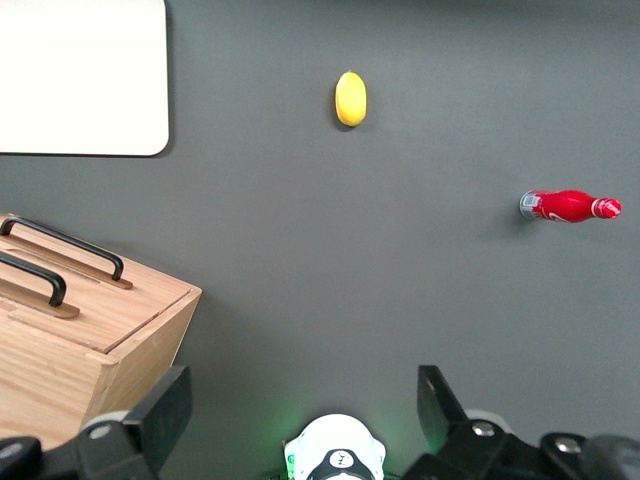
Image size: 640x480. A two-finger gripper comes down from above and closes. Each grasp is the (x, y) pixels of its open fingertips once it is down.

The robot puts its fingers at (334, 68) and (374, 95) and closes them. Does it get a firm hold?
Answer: Yes

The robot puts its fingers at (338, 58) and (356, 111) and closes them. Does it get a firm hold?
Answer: No

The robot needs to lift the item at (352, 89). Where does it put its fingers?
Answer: [[328, 101], [368, 101]]

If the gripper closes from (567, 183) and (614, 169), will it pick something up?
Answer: No

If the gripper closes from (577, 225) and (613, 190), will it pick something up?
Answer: Yes

